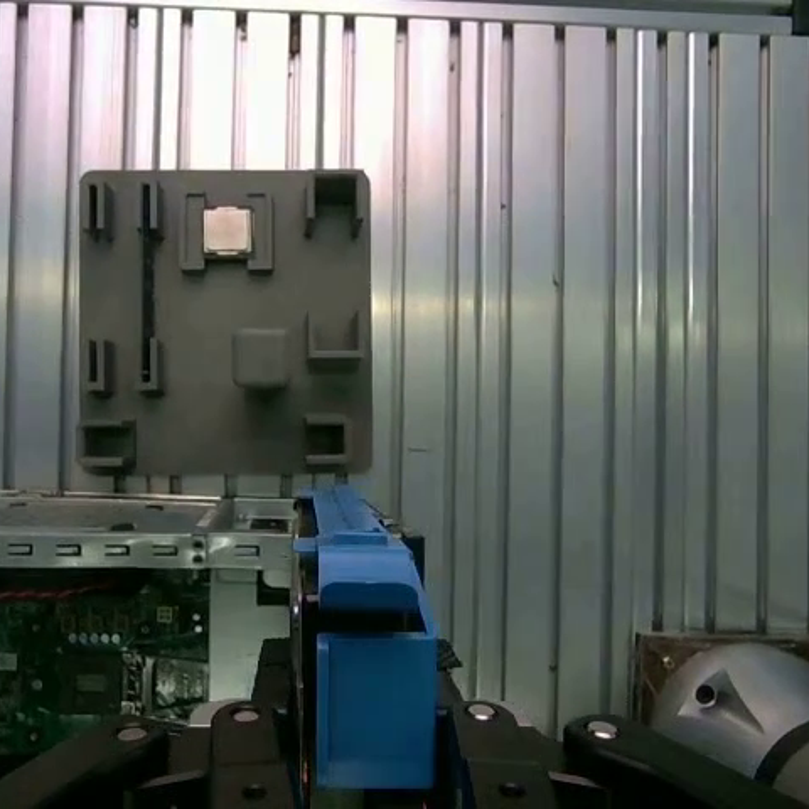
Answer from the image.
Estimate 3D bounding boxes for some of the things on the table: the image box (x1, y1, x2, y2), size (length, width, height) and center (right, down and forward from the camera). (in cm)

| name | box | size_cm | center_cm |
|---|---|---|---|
| gray plastic tray | [79, 172, 372, 475] | [21.3, 20.5, 14.7] | [-11.4, -6.1, 40.2] |

